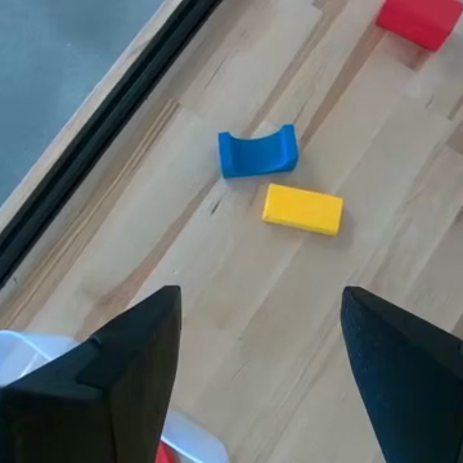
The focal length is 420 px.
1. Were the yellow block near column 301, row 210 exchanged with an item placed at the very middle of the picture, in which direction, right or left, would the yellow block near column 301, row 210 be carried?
Left
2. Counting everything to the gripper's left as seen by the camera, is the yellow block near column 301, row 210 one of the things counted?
No
